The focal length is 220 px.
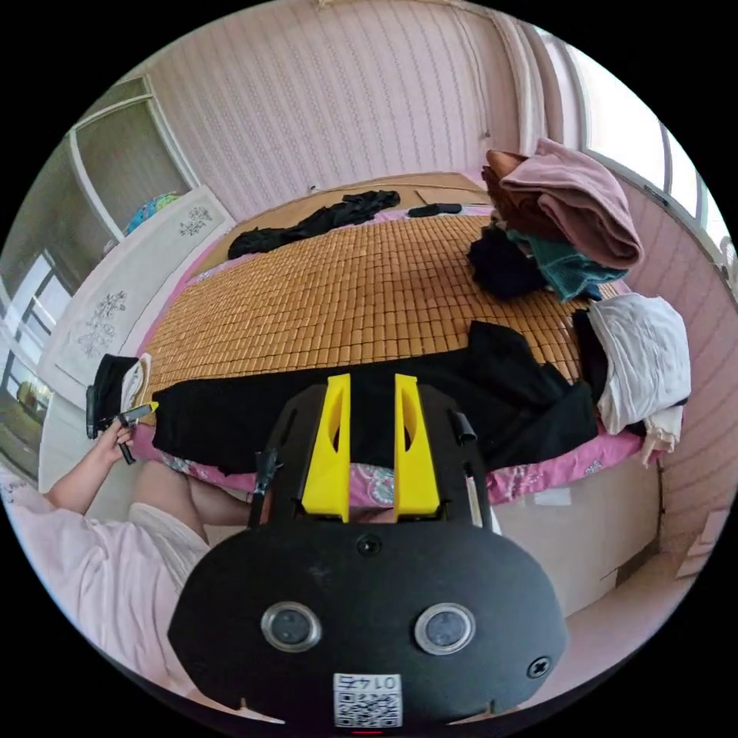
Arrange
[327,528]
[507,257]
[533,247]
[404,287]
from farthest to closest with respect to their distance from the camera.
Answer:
[404,287]
[507,257]
[533,247]
[327,528]

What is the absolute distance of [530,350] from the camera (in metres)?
0.352

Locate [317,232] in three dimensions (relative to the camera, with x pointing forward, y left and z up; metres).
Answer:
(0.806, 0.229, 0.636)

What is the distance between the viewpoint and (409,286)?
0.510 meters

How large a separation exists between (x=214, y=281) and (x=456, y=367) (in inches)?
45.68

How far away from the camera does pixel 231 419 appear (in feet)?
1.385

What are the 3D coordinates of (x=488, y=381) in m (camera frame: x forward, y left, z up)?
(0.337, -0.202, -0.006)

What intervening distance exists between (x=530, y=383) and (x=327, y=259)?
68.8cm

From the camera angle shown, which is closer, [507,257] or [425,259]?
[507,257]

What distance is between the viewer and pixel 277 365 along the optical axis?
472 millimetres

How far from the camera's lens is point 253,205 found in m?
1.388

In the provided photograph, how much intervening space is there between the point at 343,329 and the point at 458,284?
306mm

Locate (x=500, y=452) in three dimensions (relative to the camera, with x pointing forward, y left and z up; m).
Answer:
(0.281, -0.196, -0.112)

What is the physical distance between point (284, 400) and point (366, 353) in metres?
0.192

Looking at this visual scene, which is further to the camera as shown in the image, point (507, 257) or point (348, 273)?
point (348, 273)

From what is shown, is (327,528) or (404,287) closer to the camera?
(327,528)

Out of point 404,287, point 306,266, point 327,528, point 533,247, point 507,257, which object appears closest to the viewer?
point 327,528

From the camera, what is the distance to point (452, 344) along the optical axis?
1.311ft

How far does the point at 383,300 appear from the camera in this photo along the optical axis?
503mm

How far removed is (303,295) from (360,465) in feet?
1.630

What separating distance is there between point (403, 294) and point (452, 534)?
0.522 m

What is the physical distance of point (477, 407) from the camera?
32.3cm

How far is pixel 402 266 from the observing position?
22.02 inches
